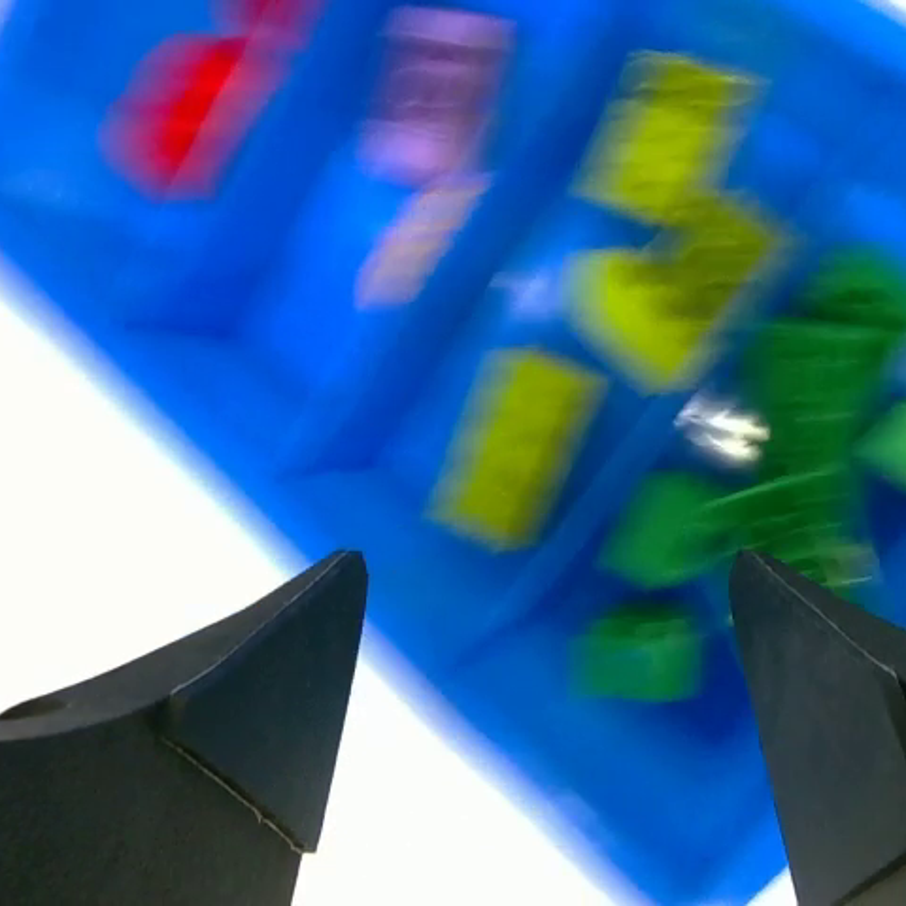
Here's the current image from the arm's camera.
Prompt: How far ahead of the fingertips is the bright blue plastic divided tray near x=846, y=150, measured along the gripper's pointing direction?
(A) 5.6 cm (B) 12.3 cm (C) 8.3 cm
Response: (B) 12.3 cm

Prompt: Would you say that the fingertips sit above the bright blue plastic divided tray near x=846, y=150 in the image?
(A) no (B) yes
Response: (A) no

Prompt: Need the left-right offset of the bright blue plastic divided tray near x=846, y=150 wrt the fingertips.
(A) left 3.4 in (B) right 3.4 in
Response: (B) right 3.4 in

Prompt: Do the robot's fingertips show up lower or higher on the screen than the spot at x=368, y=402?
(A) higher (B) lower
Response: (B) lower

